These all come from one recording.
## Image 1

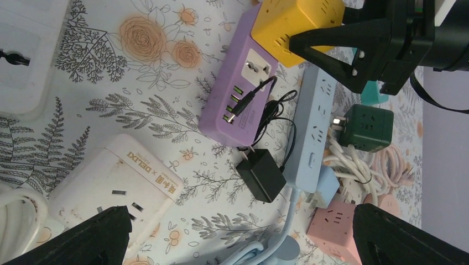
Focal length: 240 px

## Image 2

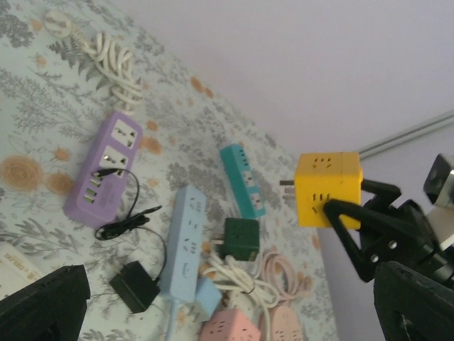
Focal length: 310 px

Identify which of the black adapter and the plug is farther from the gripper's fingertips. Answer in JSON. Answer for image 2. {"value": "plug"}
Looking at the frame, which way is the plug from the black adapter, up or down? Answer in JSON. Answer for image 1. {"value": "up"}
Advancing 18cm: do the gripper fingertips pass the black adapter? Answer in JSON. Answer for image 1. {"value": true}
